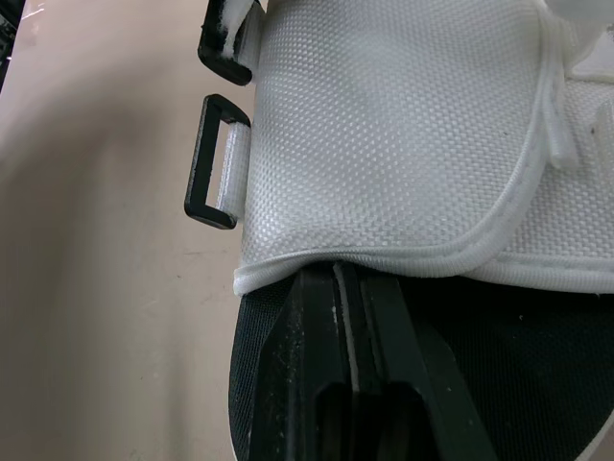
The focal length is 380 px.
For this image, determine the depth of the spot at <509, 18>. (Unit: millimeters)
91 millimeters

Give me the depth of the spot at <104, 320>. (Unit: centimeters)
14.2 centimeters

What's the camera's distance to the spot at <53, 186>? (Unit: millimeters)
195 millimeters

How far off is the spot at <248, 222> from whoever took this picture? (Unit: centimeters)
9.4 centimeters

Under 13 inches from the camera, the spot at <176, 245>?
yes

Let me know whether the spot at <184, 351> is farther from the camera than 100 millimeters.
yes

